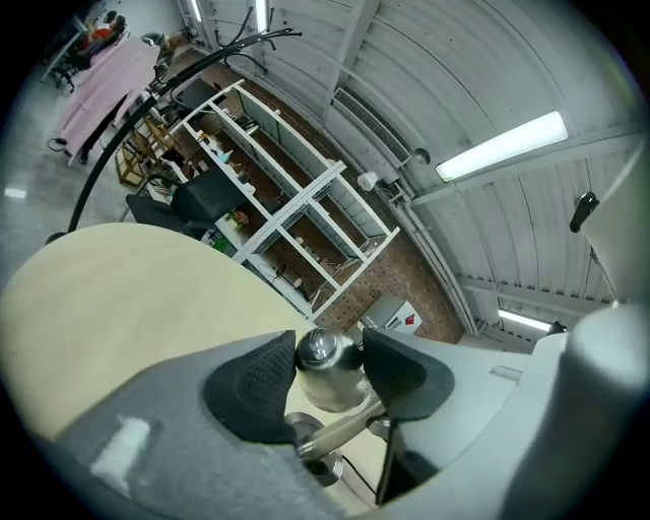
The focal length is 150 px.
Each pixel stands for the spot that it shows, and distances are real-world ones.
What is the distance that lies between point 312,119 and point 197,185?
6.459ft

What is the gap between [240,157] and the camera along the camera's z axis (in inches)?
71.47

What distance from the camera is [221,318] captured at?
321mm

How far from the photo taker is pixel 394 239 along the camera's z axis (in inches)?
93.57

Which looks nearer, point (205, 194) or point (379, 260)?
point (205, 194)

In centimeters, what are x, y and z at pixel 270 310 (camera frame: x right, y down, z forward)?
(-22.5, 21.6, 58.1)

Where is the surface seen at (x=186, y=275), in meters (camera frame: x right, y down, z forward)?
(-0.358, 0.048, 0.311)

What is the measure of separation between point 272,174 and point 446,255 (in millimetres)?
3179

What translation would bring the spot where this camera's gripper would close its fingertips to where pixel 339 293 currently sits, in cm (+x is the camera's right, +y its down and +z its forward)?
(12.9, 31.8, 143.8)

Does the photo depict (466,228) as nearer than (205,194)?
No

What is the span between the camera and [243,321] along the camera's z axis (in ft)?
1.264

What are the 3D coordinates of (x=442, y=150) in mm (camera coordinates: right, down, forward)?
(1272, -1168, 1241)

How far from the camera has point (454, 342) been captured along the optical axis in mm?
2881

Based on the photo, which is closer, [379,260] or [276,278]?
[276,278]

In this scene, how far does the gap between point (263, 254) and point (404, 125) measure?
2.359m

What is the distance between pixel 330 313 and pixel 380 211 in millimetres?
1766

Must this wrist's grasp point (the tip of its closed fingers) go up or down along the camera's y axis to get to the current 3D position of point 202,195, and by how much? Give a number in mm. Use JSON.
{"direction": "up", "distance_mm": 538}

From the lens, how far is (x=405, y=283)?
2455 mm

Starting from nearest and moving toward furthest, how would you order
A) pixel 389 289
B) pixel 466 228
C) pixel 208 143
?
pixel 208 143 < pixel 466 228 < pixel 389 289

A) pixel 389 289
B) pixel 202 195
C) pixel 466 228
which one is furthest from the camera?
pixel 389 289

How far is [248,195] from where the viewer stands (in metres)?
1.352

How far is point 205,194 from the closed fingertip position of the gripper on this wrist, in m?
1.410

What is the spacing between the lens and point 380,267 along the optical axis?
2.354 metres

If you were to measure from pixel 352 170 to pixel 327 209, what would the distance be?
79.1cm

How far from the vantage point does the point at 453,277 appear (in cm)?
215.3

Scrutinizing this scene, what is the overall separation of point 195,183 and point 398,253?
2.736 metres

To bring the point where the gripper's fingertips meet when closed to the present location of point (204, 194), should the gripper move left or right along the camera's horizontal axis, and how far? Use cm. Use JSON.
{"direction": "left", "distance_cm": 97.0}
